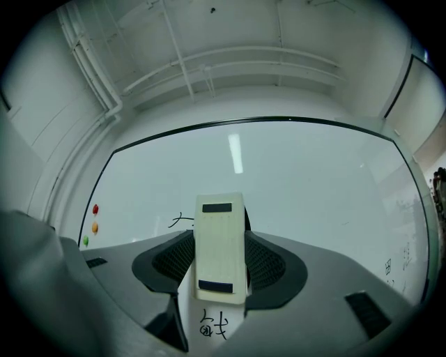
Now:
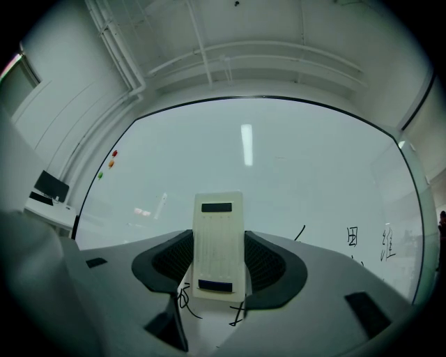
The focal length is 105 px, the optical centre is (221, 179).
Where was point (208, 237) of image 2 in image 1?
moved
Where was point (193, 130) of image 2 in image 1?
[219, 188]
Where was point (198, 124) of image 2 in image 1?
[224, 173]
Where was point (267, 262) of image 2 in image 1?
on the gripper
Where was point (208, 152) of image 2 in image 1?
hidden
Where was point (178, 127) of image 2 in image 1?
[185, 177]
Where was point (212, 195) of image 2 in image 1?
moved
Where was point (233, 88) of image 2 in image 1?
[215, 98]
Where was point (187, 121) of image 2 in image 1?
[199, 166]
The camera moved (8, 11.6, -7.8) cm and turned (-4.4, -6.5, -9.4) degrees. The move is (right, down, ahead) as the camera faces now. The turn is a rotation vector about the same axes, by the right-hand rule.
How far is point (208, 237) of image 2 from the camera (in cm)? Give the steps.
Same point in image 1: it moved, so can't triangulate
Estimated depth: about 9.2 cm
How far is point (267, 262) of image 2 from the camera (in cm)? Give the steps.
Same point in image 1: it moves with the camera, so can't triangulate
Estimated depth: about 5.6 cm
